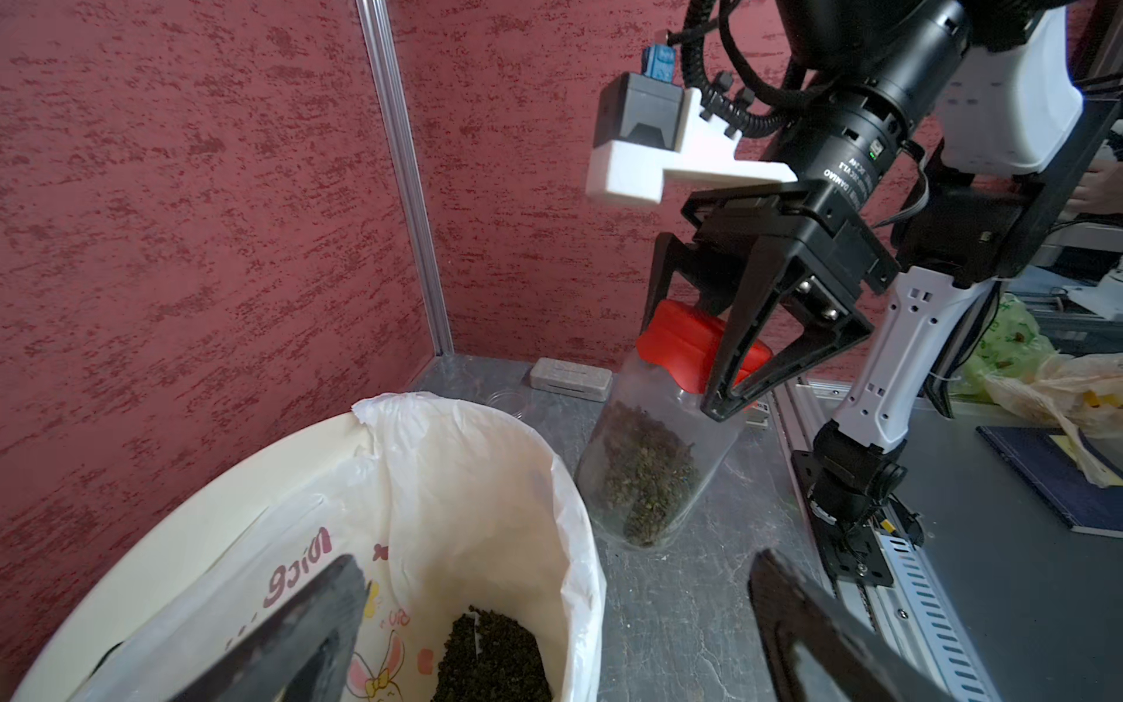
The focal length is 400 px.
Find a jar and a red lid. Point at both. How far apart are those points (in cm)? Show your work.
Jar: pixel (657, 449), depth: about 21.1 cm
Red lid: pixel (680, 340), depth: about 20.2 cm
Offset across the image: about 5.5 cm
Depth offset = 21.1 - 20.2 = 0.9 cm
Straight-line distance = sqrt(offset across the image^2 + depth offset^2) = sqrt(5.5^2 + 0.9^2) = 5.6 cm
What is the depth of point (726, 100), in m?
0.180
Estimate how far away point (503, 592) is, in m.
0.392
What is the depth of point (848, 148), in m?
0.183
